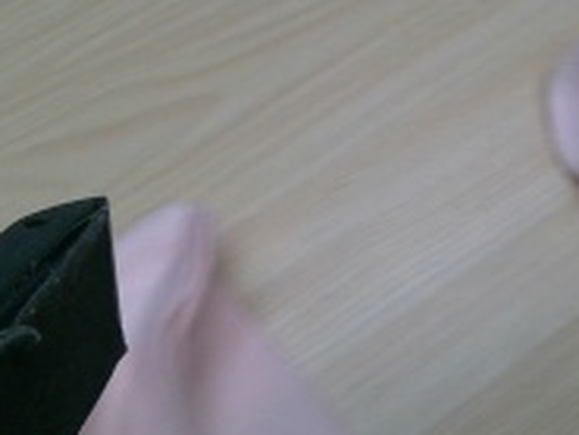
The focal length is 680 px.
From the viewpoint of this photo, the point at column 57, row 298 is 8.0 cm away.
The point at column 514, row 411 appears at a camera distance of 15.6 cm.
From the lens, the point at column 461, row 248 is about 18.4 cm away.
